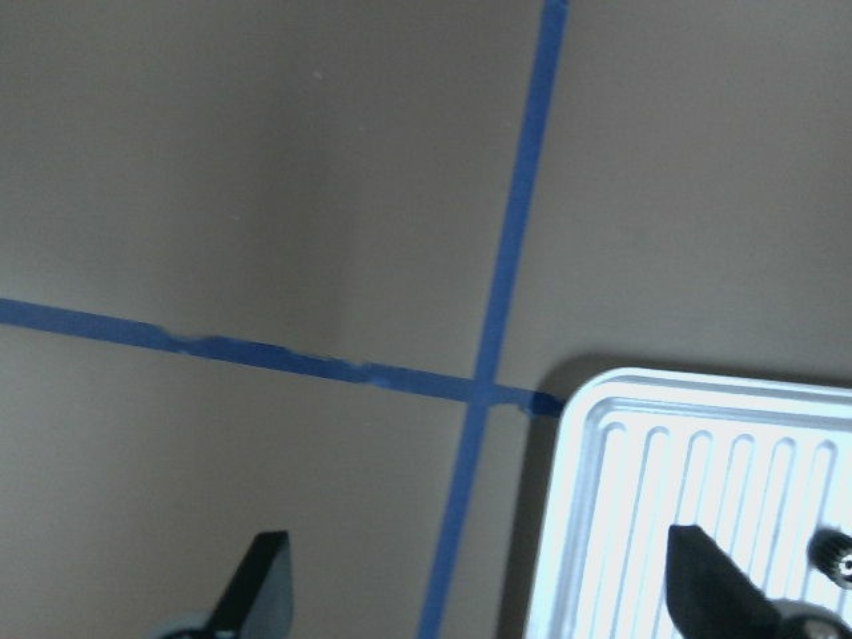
fingertip plane to the tray at [639, 506] ... 114 mm
the tray at [639, 506] offset left or right ... 82 mm right
